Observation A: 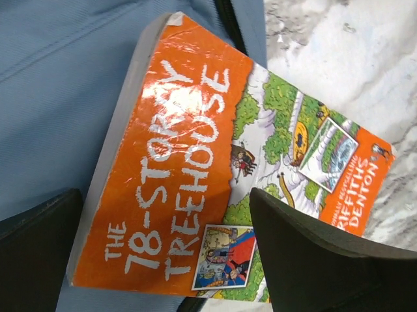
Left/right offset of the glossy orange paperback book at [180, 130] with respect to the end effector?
Right: 0.8 centimeters.
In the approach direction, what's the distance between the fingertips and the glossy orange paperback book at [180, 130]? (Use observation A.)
1.3 centimeters.
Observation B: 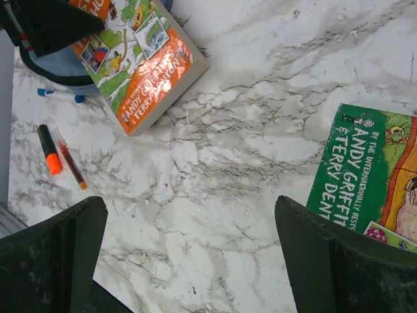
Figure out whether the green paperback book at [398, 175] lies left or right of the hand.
Right.
